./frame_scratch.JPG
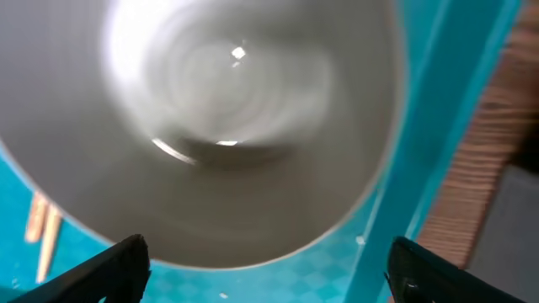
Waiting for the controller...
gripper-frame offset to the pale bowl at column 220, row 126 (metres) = left by 0.022, up by 0.029, forward by 0.047
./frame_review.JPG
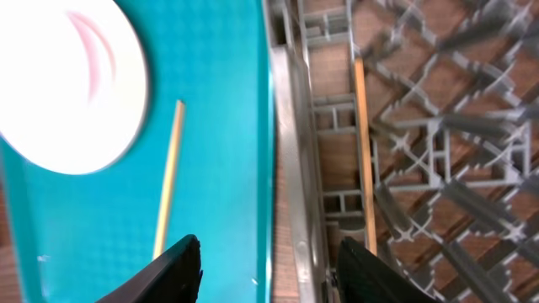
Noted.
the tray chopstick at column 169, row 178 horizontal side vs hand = left
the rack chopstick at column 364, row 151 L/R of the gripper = right
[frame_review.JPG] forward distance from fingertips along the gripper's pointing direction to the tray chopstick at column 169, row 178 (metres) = 0.162
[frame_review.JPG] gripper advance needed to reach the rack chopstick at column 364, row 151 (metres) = 0.130
